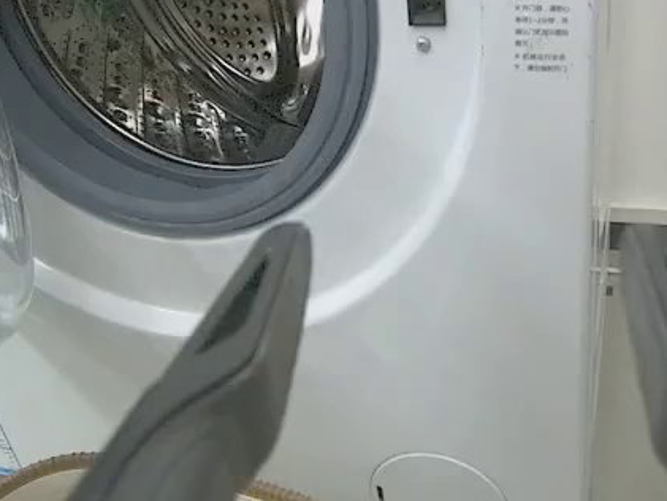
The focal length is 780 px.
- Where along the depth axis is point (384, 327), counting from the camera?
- Around 54.1 cm
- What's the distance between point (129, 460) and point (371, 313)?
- Around 46.2 cm
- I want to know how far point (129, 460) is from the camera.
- Around 7.9 cm
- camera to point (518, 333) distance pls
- Around 50.4 cm
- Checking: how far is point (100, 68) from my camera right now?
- Around 69.3 cm
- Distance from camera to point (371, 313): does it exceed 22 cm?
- Yes
